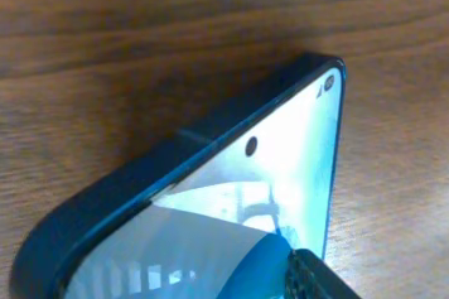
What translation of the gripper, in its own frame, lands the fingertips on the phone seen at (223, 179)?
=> 0.3 cm to the right / 2.9 cm up / 0.7 cm back.
